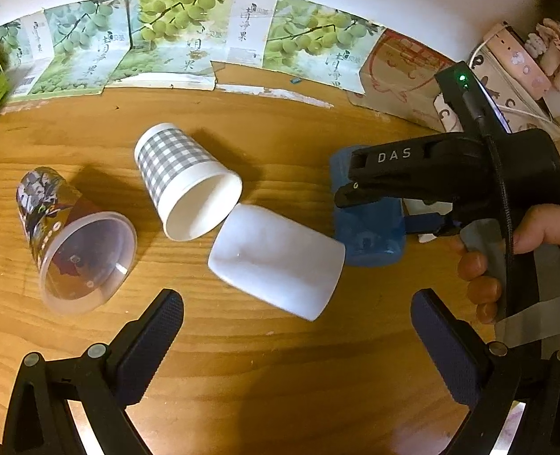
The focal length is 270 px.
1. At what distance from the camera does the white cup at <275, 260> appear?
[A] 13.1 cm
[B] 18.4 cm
B
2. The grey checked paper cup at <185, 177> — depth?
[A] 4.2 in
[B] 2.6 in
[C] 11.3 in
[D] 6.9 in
D
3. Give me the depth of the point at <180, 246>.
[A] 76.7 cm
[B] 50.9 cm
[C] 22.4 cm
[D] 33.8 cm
C
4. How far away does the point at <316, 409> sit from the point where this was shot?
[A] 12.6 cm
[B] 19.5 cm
B
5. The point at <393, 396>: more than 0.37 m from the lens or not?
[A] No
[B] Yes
A
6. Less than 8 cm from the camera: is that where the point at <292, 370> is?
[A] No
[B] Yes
A
